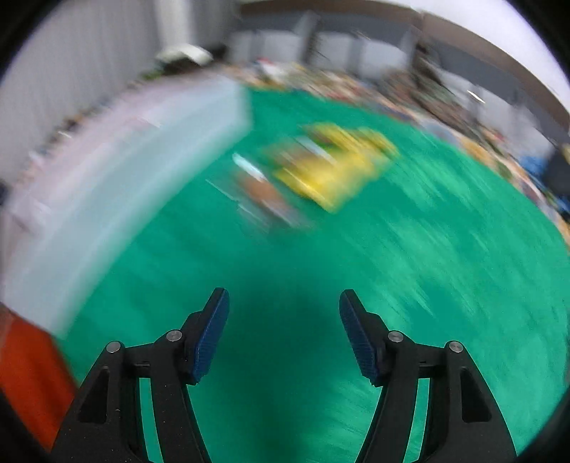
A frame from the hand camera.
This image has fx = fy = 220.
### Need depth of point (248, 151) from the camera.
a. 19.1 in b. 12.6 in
b

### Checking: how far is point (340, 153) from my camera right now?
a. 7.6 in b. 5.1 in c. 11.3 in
c

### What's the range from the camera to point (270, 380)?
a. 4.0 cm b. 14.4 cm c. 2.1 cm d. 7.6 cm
b

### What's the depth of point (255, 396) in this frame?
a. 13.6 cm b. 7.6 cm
a

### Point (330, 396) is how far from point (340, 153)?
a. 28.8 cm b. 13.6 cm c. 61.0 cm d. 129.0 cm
a

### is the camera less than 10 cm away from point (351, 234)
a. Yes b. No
b

